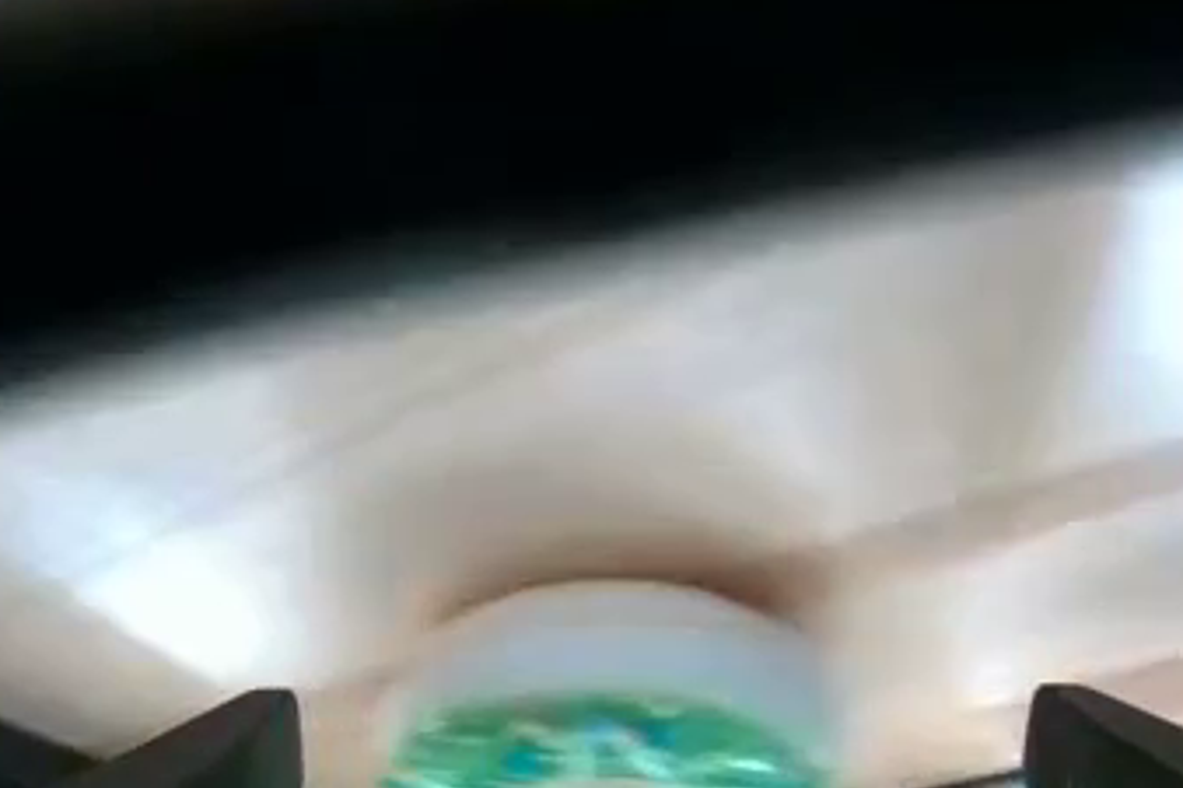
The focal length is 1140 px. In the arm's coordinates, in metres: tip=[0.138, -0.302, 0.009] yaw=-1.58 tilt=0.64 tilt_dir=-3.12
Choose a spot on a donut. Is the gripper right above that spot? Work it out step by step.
Donut: pixel (600, 747)
Where the gripper would land: (670, 656)
Error right in the image ≈ -0.007 m
Error up in the image ≈ -0.013 m
Image right, in the arm's axes = (cos(yaw), sin(yaw)) = (cos(-1.58), sin(-1.58)) = (-0.009, -1.000)
Image up, in the arm's axes = (-sin(yaw), cos(yaw)) = (1.000, -0.009)
Move = error right × image right + error up × image up = -0.007 × (-0.009, -1.000) + (-0.013) × (1.000, -0.009) = (-0.013, 0.007) m
New position = tip + move = (0.138, -0.302) + (-0.013, 0.007) = (0.125, -0.295) m
Distance to move = √((-0.013)² + 0.007²) = 0.015 m
Lined up (within 0.02 m)? 0.015 < 0.02, so yes
